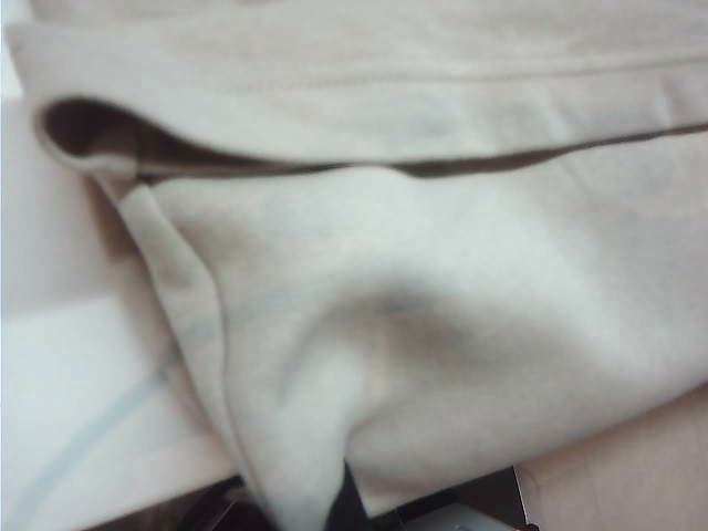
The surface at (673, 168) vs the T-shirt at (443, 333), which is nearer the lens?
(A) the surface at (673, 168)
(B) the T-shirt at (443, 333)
B
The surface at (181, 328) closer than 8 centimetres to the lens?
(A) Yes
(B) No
B
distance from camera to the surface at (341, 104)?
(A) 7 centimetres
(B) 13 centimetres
B
